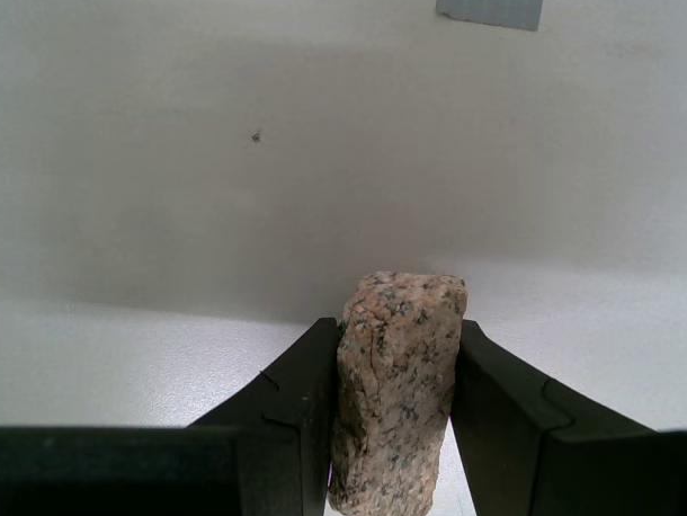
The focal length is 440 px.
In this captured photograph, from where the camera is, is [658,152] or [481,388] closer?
[481,388]

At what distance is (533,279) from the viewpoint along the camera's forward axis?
11.9cm

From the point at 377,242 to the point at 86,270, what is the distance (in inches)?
2.93

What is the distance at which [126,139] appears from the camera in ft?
0.344

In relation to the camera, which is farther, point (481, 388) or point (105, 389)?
point (105, 389)

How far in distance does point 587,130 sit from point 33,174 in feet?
0.450

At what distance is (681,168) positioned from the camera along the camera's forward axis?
0.375ft

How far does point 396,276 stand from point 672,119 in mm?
85

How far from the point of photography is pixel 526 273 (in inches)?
4.67

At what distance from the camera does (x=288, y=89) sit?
0.104 metres

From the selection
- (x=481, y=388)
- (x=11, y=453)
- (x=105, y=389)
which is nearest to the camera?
(x=11, y=453)

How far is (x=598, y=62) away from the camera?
0.351ft

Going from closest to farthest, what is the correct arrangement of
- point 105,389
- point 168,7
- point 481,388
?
point 481,388 < point 168,7 < point 105,389

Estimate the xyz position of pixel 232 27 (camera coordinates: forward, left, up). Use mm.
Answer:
(100, 25, 53)

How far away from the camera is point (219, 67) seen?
102 millimetres

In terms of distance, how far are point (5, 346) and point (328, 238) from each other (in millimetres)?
88

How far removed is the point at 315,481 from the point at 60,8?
0.111 metres

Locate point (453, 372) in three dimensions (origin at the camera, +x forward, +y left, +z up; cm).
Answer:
(9.0, -2.3, -2.4)

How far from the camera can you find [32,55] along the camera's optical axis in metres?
0.099

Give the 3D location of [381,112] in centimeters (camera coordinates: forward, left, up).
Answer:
(10.7, -0.9, 3.6)

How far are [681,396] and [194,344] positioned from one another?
0.145 meters

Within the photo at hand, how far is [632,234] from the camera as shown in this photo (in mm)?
118

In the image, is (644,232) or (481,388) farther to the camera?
(644,232)
